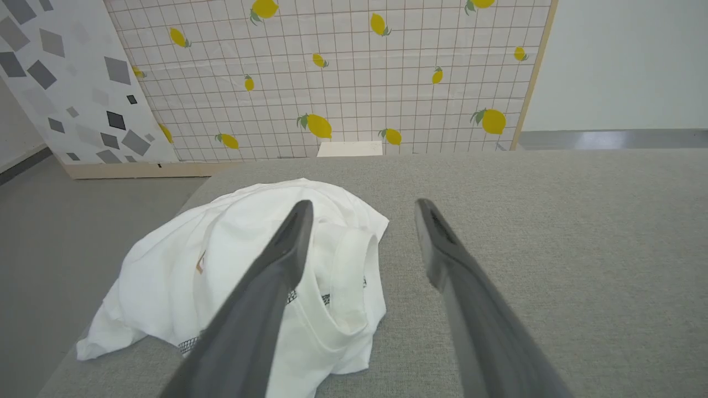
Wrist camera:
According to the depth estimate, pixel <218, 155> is 104 centimetres from the camera.
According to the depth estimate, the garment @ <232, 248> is 20 centimetres from the camera.
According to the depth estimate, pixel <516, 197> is 33 centimetres from the camera.
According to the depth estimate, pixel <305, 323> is 18 centimetres from the camera.
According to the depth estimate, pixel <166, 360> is 21 centimetres from the camera.
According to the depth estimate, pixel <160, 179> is 113 centimetres from the camera.
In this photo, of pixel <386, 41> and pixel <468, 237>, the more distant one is pixel <386, 41>.
